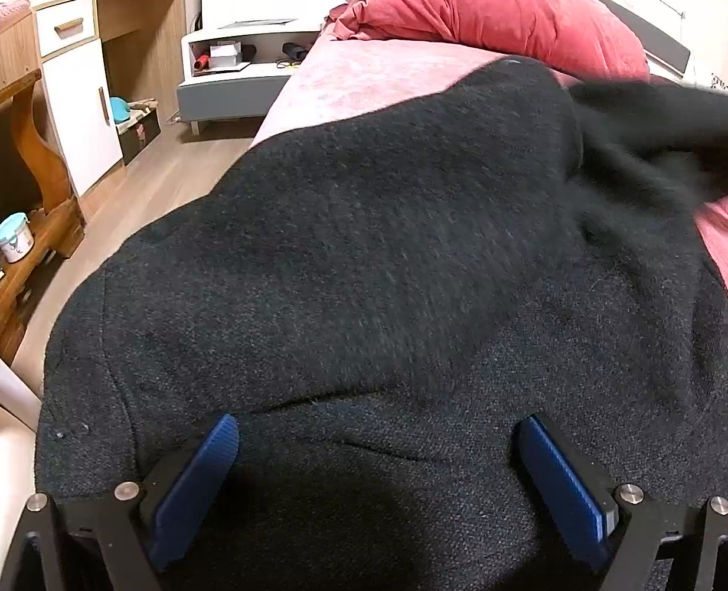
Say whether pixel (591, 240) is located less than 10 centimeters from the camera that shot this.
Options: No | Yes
No

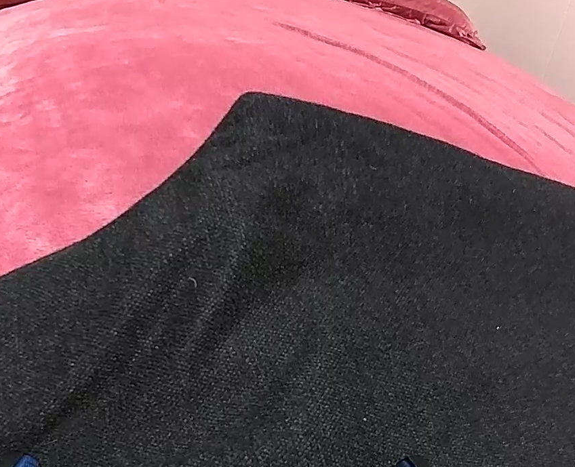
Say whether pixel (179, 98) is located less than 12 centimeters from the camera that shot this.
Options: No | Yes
No

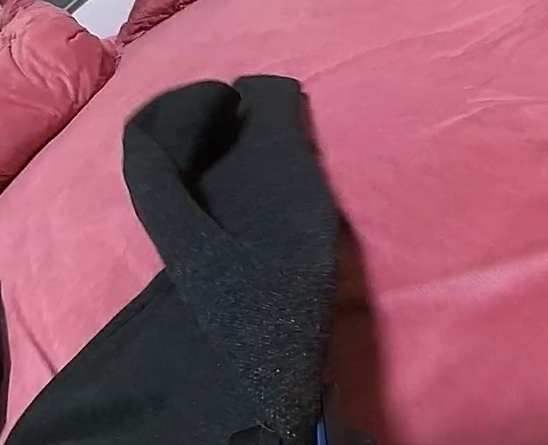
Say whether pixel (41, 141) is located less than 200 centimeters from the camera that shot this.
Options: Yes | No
Yes

